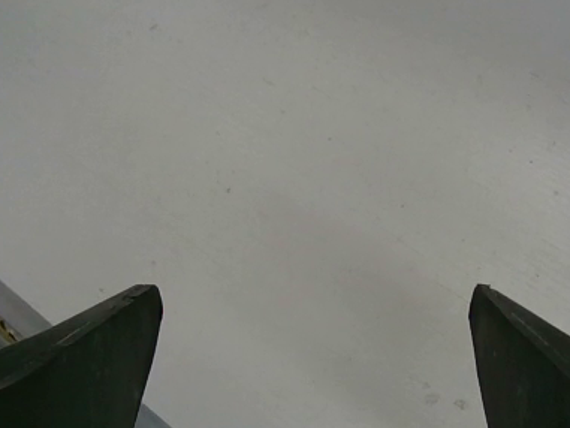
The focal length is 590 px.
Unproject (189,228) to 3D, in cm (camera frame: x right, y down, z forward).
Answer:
(-6.0, 0.9, 38.0)

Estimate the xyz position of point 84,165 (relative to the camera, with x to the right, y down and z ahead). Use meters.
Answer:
(-0.136, -0.033, 0.416)

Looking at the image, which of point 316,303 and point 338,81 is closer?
point 316,303

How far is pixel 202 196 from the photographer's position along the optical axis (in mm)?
384

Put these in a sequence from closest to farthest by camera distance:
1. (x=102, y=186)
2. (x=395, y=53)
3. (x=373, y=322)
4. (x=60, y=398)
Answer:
(x=60, y=398)
(x=373, y=322)
(x=395, y=53)
(x=102, y=186)

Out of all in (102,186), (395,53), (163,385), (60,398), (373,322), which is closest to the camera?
(60,398)

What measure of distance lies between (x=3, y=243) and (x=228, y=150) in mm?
167

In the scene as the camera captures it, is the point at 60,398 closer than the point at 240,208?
Yes

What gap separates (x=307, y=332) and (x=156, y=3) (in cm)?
26.9

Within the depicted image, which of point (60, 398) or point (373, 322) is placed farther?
point (373, 322)

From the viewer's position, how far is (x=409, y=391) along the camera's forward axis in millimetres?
313

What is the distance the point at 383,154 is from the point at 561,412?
0.282 metres

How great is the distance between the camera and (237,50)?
1.352 ft

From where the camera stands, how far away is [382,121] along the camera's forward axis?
1.203 ft

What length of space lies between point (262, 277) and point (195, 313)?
0.047 meters

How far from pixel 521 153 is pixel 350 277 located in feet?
0.411

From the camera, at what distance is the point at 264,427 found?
12.95 inches

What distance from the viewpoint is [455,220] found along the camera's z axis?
335mm

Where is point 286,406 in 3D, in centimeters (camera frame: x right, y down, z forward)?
(0.1, 10.9, 32.9)

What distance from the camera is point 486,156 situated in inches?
13.47

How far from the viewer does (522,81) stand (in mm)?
350

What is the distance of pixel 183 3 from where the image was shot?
17.20 inches

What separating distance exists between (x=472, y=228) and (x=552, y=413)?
0.825 feet
